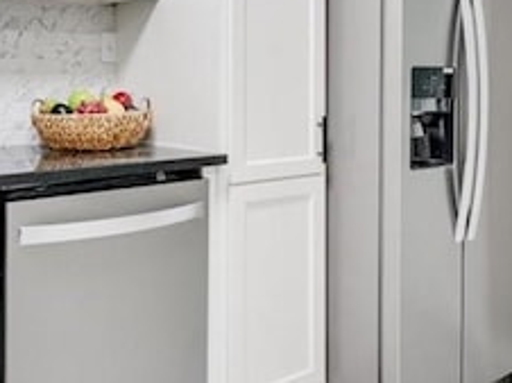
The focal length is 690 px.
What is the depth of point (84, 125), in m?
2.143
